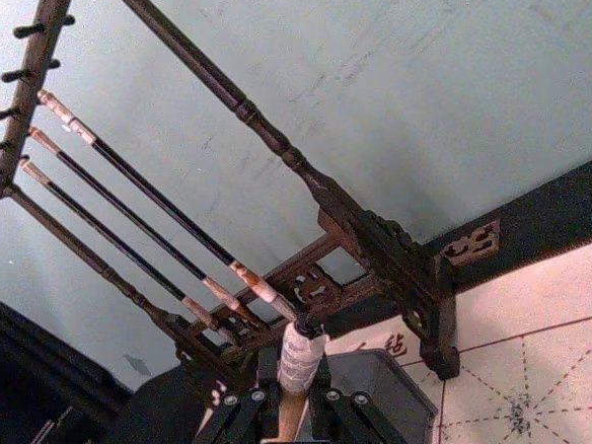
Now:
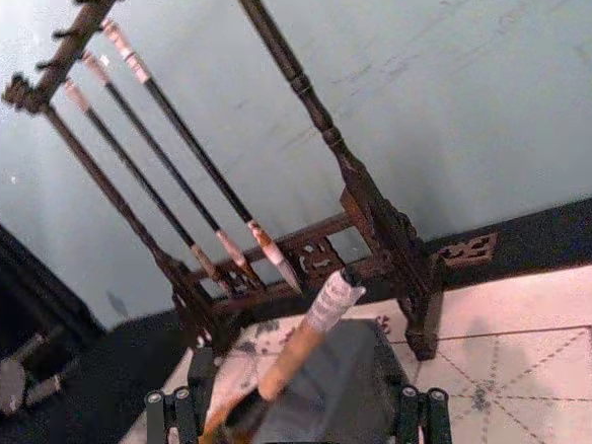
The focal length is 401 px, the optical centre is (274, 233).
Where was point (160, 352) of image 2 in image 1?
[183, 408]
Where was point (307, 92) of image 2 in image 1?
[255, 118]
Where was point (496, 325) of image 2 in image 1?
[518, 325]
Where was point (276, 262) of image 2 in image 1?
[269, 299]
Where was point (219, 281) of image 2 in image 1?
[219, 329]
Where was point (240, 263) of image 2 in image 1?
[234, 306]
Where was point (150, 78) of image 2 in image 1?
[97, 139]
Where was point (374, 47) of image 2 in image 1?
[323, 55]
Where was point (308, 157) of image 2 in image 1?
[286, 180]
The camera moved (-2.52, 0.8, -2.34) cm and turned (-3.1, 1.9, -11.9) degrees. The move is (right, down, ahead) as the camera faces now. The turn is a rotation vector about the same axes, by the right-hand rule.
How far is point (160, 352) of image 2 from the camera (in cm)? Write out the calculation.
In image 1: (183, 408)
Lens distortion: small
Corrected for the turn = (183, 408) rotated by (3.1, -1.9, 11.9) degrees = (139, 361)
Parallax in x = 139 − 160 = -21 px
Pixels from centre = 139 − 274 = -135 px
Depth = (focal length × move right − pixels from centre × move ahead) ÷ parallax = (401 × (-2.52) − (-135) × (-2.34)) ÷ (-21) = (-1010.52 − 315.9) ÷ (-21) = -1326.42 ÷ (-21) = 63.2 cm
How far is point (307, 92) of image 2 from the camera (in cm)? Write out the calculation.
In image 1: (255, 118)
Lens distortion: small
Corrected for the turn = (255, 118) rotated by (3.1, -1.9, 11.9) degrees = (268, 91)
Parallax in x = 268 − 307 = -39 px
Pixels from centre = 268 − 274 = -6 px
Depth = (focal length × move right − pixels from centre × move ahead) ÷ parallax = (401 × (-2.52) − (-6) × (-2.34)) ÷ (-39) = (-1010.52 − 14.04) ÷ (-39) = -1024.56 ÷ (-39) = 26.3 cm
